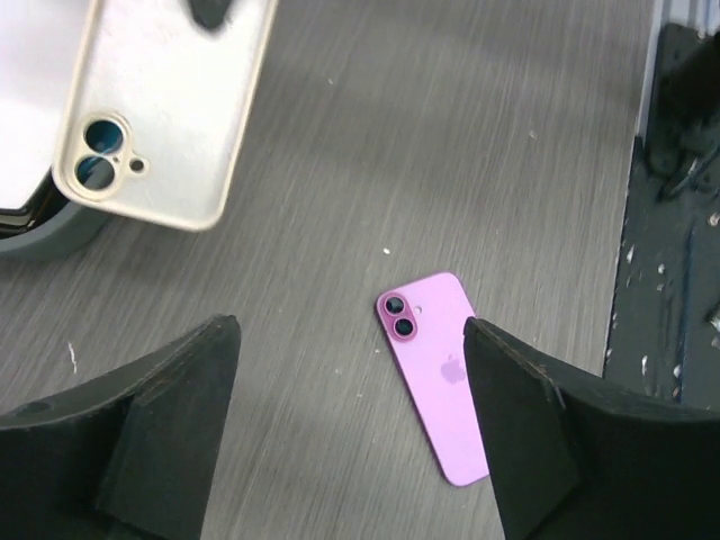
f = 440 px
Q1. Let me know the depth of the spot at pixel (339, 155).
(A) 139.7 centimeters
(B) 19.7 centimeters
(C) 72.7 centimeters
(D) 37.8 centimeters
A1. (D)

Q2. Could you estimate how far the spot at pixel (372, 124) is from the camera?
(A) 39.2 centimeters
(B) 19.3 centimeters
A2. (A)

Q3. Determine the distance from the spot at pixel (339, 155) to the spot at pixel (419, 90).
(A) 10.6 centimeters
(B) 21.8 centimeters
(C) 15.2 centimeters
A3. (A)

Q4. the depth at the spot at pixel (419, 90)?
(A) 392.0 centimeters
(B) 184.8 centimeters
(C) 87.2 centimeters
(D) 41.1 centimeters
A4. (D)

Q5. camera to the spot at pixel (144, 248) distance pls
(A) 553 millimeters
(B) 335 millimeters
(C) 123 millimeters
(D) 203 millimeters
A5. (B)

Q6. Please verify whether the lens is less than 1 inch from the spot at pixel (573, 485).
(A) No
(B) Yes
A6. (A)

